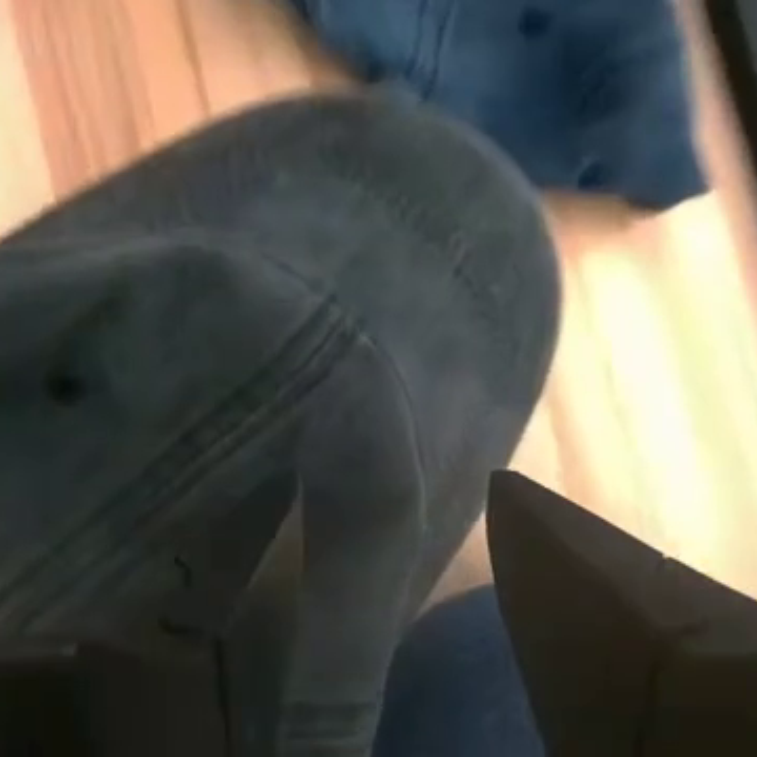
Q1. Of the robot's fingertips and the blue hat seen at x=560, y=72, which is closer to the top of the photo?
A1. the blue hat seen at x=560, y=72

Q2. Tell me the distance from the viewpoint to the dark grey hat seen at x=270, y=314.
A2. about 0.123 metres

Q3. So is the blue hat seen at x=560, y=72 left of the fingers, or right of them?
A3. right

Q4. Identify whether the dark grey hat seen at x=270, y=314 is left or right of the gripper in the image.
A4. left

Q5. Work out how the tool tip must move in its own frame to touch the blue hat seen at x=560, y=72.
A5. right: 0.067 metres, then up: 0.074 metres, then forward: 0.167 metres

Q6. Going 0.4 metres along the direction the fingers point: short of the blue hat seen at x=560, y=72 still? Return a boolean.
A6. false

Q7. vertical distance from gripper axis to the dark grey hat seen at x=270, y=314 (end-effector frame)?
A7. up: 0.024 metres

